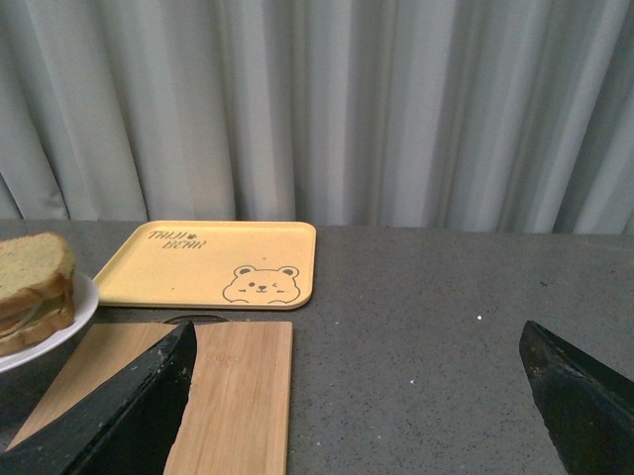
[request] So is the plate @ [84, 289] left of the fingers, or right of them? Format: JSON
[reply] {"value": "left"}
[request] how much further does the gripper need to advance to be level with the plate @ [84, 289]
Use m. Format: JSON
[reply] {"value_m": 0.264}
